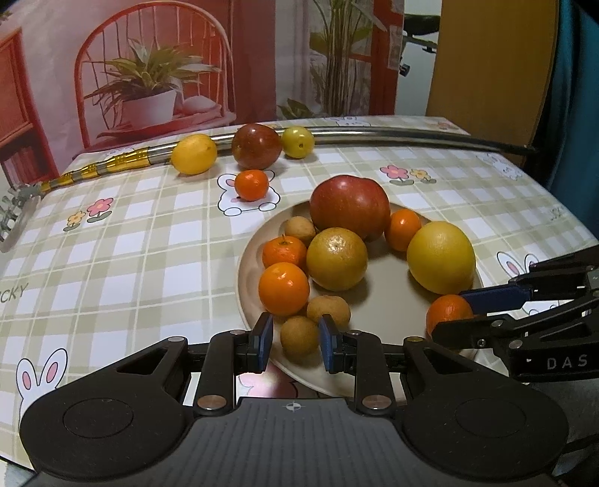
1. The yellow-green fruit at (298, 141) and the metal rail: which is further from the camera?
the metal rail
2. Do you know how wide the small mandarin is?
~3.8 centimeters
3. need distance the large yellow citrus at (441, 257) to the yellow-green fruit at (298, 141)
~25.7 centimeters
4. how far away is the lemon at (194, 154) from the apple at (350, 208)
~22.1 centimeters
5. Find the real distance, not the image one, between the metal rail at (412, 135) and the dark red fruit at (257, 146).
~28.2 centimeters
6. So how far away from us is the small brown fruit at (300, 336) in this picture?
~15.6 centimeters
